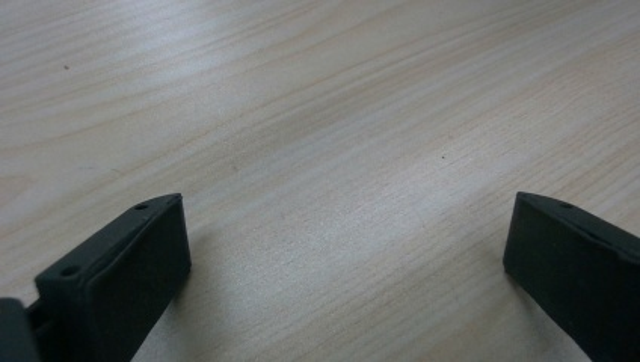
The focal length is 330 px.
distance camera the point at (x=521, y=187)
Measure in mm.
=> 134
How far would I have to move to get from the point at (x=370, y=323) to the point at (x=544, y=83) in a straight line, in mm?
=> 144
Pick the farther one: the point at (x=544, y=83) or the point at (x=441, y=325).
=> point at (x=544, y=83)
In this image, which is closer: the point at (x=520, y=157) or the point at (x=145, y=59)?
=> point at (x=520, y=157)
